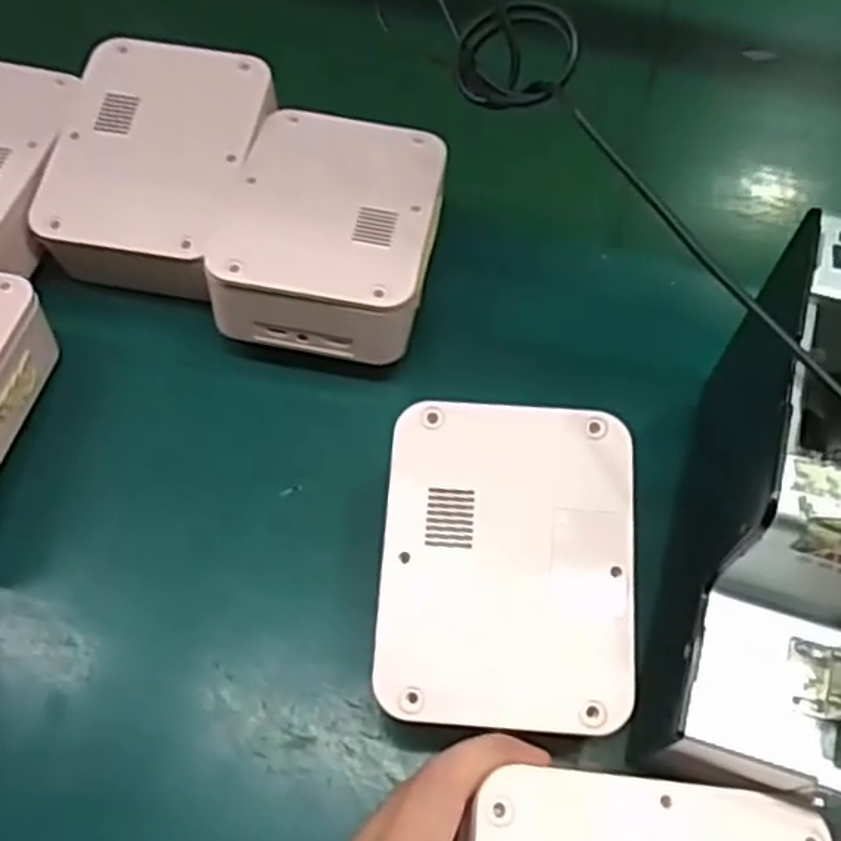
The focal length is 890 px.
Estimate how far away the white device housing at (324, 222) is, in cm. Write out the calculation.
Endpoints: (342, 117), (300, 350)
True size: about 11.9 cm
Size in pixels = sqrt((342 - 300)^2 + (350 - 117)^2) = 237 px
Depth = focal length * true size / size in pixels = 890 * 11.9 / 237 = 44.7 cm
